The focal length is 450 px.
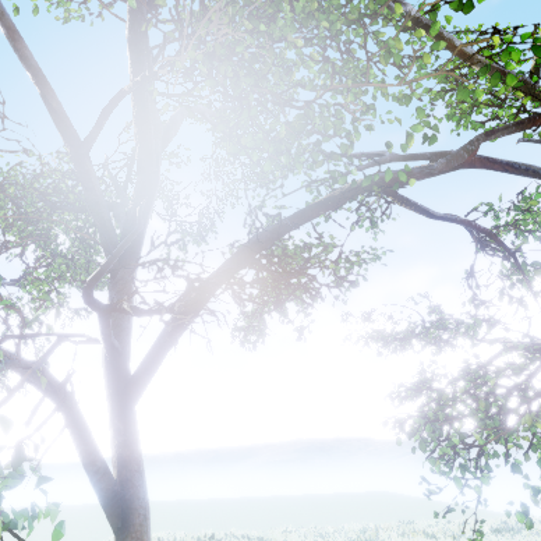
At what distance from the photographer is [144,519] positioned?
20.0 ft

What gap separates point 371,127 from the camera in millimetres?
4642

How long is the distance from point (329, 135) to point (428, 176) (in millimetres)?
1779

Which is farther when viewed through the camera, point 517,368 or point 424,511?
point 424,511

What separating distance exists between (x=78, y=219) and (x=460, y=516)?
4863cm

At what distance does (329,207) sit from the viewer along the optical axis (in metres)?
6.01

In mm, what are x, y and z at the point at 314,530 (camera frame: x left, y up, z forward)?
(-2916, -19483, 35771)

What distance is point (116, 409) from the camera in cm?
644

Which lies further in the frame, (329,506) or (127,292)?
(329,506)

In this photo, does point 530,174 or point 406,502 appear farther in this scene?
point 406,502

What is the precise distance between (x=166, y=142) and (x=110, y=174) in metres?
2.24

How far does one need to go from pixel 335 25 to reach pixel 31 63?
4503 millimetres

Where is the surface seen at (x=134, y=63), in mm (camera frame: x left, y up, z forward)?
(2070, 3133, 6315)

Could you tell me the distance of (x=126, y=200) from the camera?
29.0ft

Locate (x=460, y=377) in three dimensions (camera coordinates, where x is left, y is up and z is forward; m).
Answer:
(-3.27, -1.84, 8.60)

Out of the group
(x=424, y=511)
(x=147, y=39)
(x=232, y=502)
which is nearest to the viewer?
(x=147, y=39)

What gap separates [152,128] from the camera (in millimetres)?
6923

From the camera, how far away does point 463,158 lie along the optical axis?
5792 mm

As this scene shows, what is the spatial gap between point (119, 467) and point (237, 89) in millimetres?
5271

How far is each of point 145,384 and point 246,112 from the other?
4.06m

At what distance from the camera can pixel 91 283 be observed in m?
5.36

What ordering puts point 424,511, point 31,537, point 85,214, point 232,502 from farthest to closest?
point 232,502 > point 424,511 > point 31,537 > point 85,214

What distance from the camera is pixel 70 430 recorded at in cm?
608
